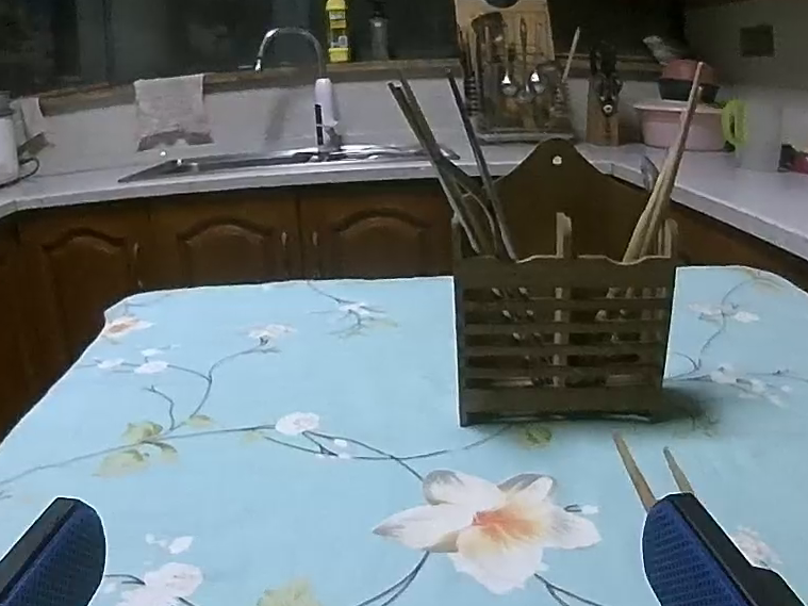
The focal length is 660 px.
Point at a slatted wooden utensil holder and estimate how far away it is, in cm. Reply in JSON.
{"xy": [561, 331], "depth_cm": 40.9}
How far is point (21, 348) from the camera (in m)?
1.465
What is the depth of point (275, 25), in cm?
195.2
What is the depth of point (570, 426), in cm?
42.1
